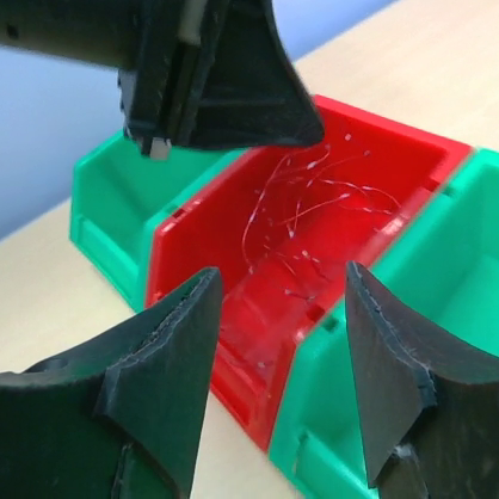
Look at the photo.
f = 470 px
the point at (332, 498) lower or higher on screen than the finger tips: lower
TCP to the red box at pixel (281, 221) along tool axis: 129 mm
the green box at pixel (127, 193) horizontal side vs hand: left
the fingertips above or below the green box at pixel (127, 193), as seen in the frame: below
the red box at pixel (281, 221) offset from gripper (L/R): left 6 mm
